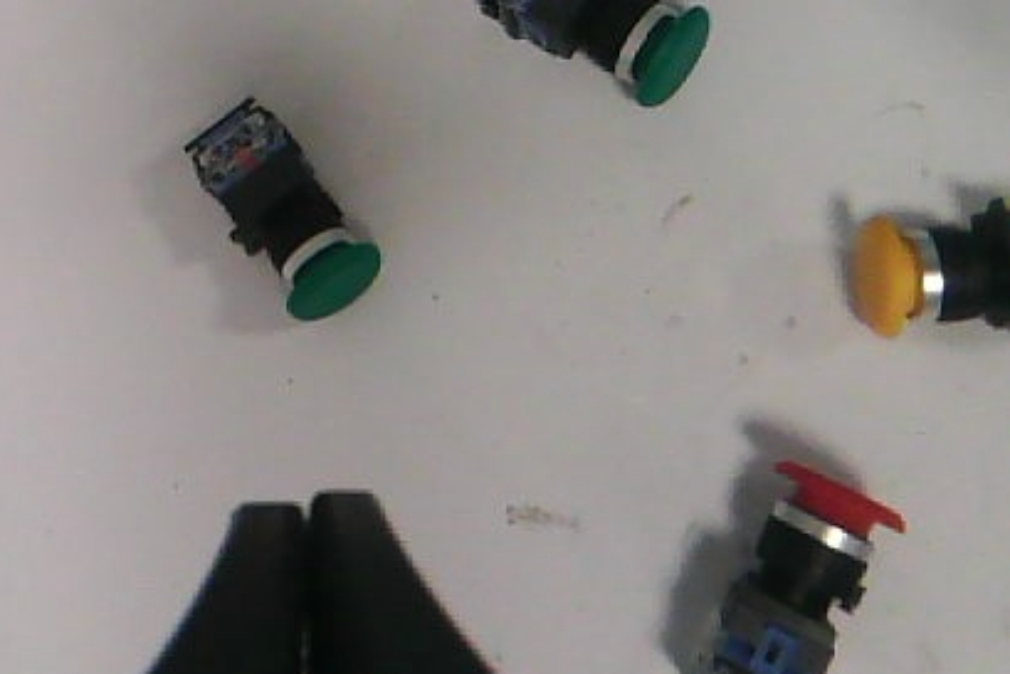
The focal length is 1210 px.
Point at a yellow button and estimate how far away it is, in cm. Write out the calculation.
Pixel: (885, 262)
Edge pixels: (886, 218), (886, 337)
Size in pixels = 337 − 218 = 119 px
Actual size ≈ 3.7 cm
Depth = focal length × actual size ÷ size in pixels = 1210 × 3.7 ÷ 119 = 37.6 cm
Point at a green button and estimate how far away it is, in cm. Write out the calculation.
Pixel: (342, 272)
Edge pixels: (295, 317), (370, 242)
Size in pixels = √((370 − 295)² + (317 − 242)²) = 106 px
Actual size ≈ 3.6 cm
Depth = focal length × actual size ÷ size in pixels = 1210 × 3.6 ÷ 106 = 41.1 cm
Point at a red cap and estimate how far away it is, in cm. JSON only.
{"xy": [823, 497], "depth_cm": 35.5}
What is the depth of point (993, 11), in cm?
41.6
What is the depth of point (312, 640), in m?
0.092
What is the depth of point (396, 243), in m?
0.431
